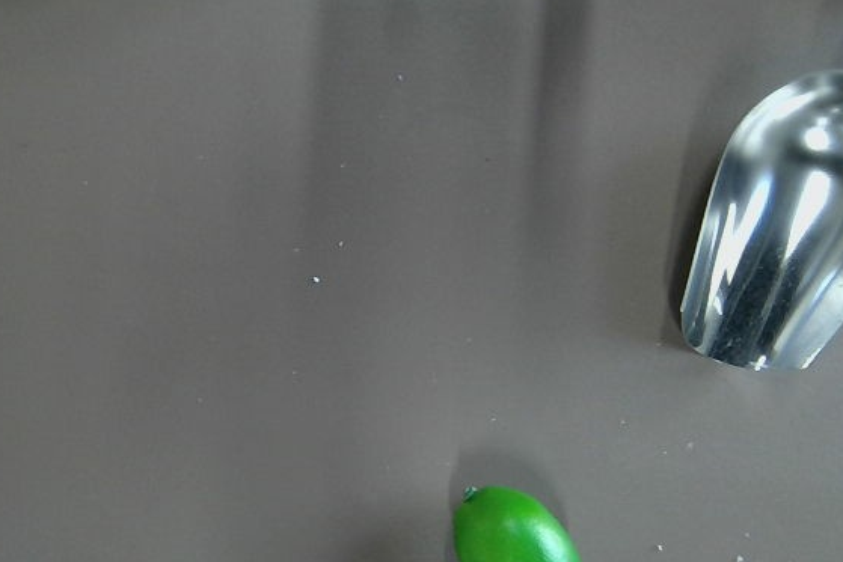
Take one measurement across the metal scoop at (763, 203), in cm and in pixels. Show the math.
True size ~ 13.3 cm
Edge pixels: (763, 100), (763, 368)
Apparent size = 368 - 100 = 268 px
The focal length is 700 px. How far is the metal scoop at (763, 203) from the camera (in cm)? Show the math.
Distance = focal length * true size / apparent size = 700 * 13.3 / 268 = 34.7 cm
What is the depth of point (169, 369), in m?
0.377
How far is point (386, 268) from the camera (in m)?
0.374
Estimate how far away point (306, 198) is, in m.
0.378
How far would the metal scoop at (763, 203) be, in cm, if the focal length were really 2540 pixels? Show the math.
Distance = focal length * true size / apparent size = 2540 * 13.3 / 268 = 126.1 cm
